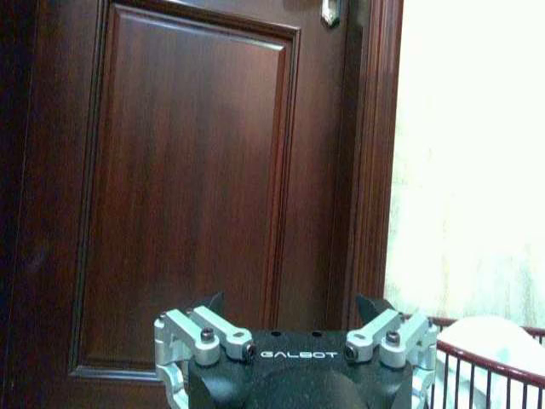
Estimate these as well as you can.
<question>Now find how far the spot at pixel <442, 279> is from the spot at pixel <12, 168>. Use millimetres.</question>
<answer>874</answer>
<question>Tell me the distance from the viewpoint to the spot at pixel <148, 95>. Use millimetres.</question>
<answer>591</answer>
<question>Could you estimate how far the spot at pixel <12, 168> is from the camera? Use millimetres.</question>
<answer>521</answer>
